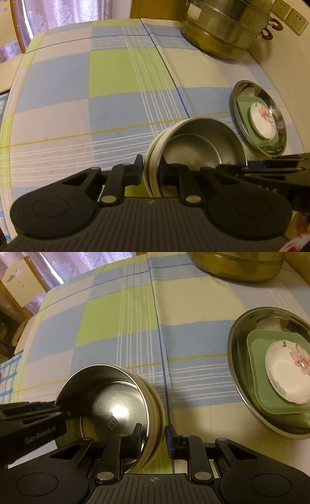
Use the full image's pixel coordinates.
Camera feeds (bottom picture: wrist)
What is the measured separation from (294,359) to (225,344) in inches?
5.00

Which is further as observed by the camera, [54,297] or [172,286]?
[54,297]

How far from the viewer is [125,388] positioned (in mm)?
173

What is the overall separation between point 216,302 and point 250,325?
0.095m

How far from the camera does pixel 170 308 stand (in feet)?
0.995

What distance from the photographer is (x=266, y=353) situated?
0.664 feet

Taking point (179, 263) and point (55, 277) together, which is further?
point (55, 277)

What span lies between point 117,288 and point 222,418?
0.376 m

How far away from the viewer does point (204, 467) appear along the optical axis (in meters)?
0.061

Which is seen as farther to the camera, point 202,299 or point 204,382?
point 202,299

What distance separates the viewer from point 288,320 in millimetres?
204

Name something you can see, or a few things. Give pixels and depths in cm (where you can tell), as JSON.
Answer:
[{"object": "cream bowl", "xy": [114, 396], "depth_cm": 17.4}, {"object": "white flowered dish", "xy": [287, 376], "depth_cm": 19.6}, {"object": "large steel steamer pot", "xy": [234, 258], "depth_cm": 23.9}, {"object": "steel plate", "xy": [236, 358], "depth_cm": 20.5}, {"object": "chair", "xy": [19, 283]}, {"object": "green square plate", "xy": [256, 358], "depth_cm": 22.2}]

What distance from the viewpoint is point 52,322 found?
0.383 metres

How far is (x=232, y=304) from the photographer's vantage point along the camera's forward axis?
0.278 m

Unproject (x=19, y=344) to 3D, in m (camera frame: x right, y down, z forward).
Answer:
(-1.045, -0.279, 0.958)

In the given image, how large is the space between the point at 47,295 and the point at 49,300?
6.6 centimetres

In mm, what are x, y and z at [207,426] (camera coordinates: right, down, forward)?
(70, 63, 208)

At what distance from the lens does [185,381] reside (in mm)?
240
